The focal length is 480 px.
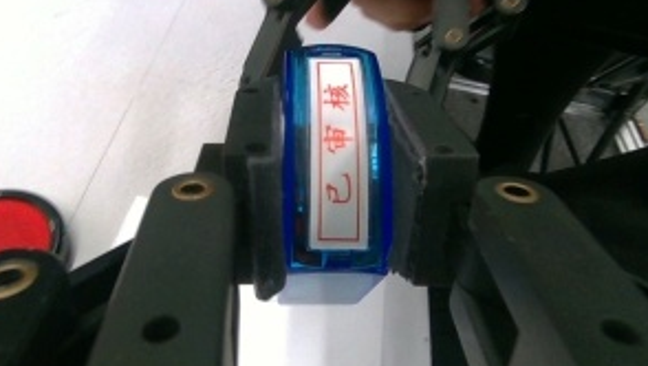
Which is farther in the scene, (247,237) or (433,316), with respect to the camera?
(433,316)

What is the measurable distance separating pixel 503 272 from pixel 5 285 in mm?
68

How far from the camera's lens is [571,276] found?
2.49 inches

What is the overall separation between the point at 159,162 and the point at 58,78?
103 millimetres

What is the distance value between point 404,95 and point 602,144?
2.932 feet

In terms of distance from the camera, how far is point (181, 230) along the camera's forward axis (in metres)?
0.07

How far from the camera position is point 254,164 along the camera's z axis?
0.09 m

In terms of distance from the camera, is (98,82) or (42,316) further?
(98,82)

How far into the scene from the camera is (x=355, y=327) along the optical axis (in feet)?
0.82

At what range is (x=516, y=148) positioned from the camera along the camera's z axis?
485 mm

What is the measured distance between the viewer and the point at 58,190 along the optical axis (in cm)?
26.3

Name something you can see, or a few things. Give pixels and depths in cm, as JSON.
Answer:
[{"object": "stamp", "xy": [336, 170], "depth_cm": 10.0}]

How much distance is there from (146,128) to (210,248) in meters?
0.26

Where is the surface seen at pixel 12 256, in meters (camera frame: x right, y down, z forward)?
(-0.043, 0.010, 0.063)

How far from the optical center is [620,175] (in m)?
0.37

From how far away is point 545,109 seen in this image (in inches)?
17.62

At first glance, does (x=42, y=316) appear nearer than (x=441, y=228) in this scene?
Yes

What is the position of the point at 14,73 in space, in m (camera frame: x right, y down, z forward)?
(-0.210, -0.074, 0.309)
